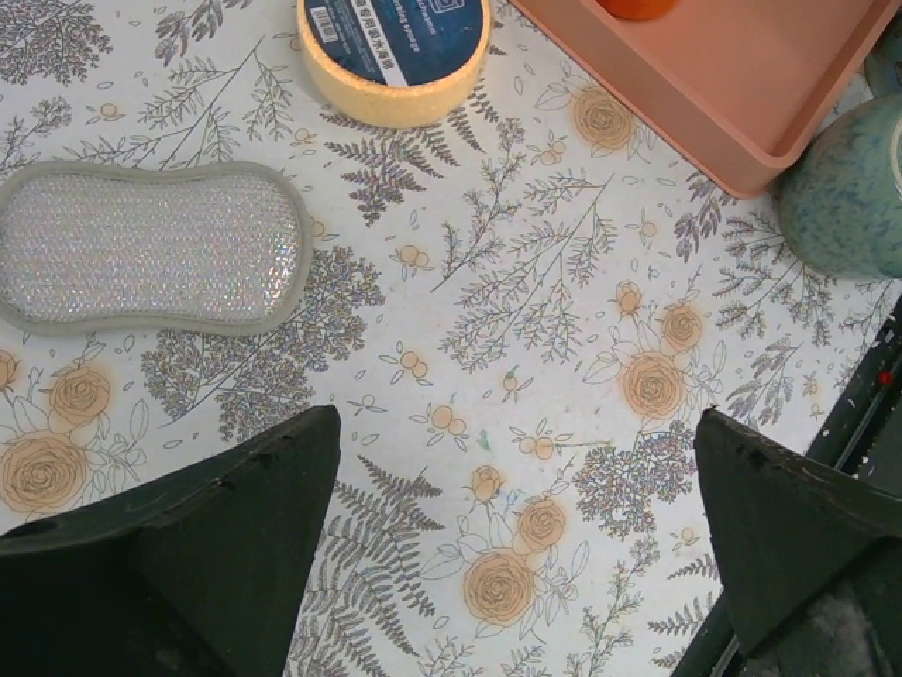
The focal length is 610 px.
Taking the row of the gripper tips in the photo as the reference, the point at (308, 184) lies above it.
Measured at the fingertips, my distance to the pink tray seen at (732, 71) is 34.1 cm.
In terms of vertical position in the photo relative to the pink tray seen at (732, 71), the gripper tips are further down.
